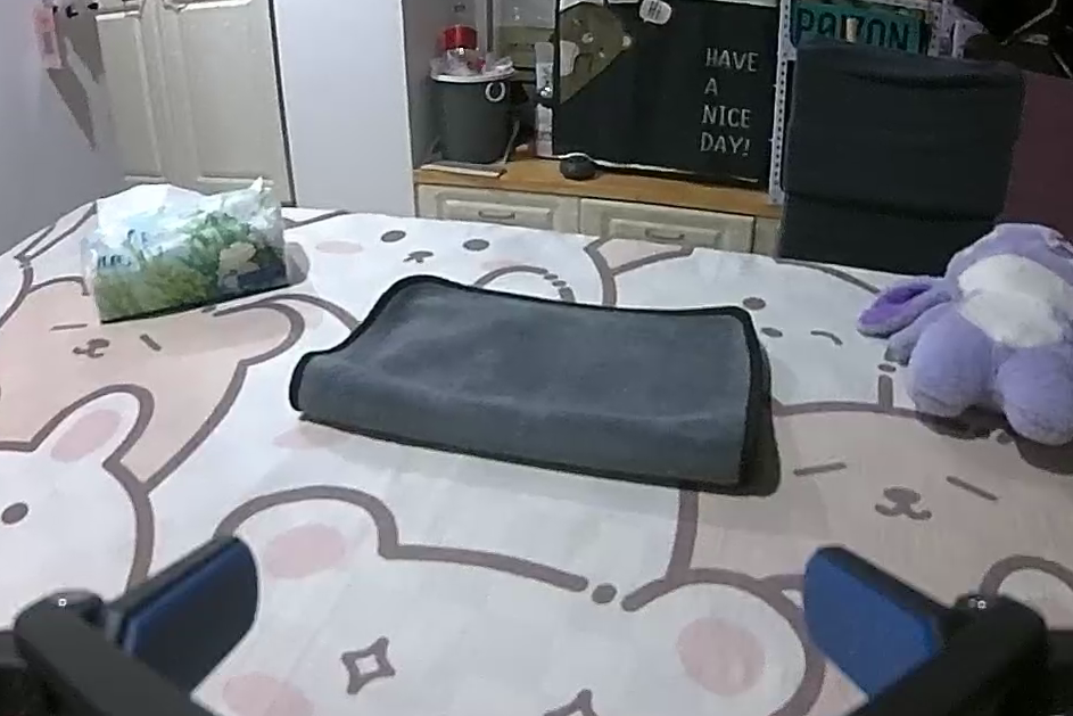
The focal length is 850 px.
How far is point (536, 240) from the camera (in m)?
0.801
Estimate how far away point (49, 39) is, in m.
1.138
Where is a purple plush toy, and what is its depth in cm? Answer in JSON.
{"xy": [1021, 314], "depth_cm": 53.0}
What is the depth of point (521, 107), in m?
2.502
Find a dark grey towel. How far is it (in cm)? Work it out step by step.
Location: (603, 391)
Endpoints: (310, 355), (768, 403)
Span in the image = sqrt((768 - 310)^2 + (403 - 355)^2) = 461 px
Actual span: about 31.0 cm
Distance = focal length * actual span / span in the image = 850 * 31.0 / 461 = 57.2 cm
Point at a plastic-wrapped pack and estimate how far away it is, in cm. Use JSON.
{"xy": [162, 247], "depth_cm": 66.8}
